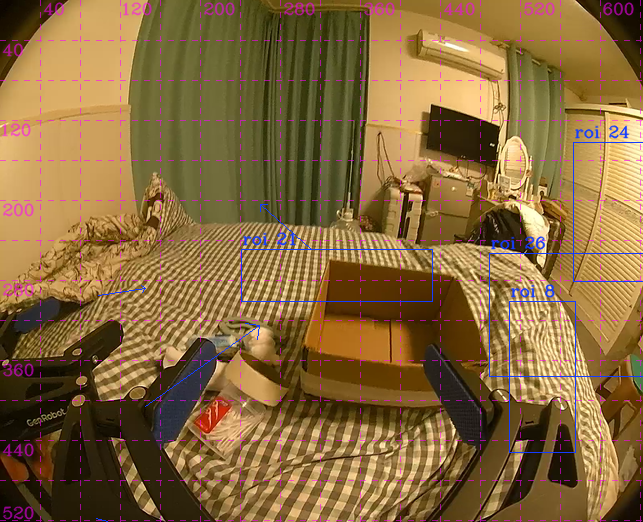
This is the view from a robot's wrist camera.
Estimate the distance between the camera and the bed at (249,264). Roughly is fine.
About 59 cm.
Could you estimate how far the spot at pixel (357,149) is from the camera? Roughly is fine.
About 207 cm.
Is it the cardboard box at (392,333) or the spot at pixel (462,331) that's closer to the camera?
The spot at pixel (462,331).
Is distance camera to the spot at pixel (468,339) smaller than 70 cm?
Yes.
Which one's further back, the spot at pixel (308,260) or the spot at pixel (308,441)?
The spot at pixel (308,260).
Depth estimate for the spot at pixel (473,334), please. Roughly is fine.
About 28 cm.
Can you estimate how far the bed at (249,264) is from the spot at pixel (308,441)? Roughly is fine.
About 43 cm.
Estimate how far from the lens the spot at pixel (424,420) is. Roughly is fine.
About 28 cm.
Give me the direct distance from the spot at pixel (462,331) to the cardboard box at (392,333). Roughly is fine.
About 13 cm.
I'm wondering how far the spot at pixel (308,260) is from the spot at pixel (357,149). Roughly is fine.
About 185 cm.
